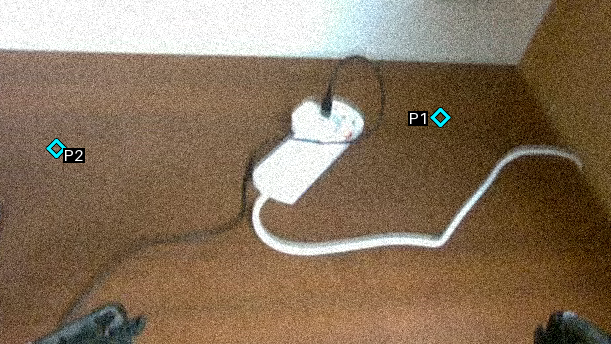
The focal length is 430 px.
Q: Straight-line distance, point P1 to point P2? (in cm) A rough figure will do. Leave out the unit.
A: 59
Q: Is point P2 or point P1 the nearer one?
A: point P2
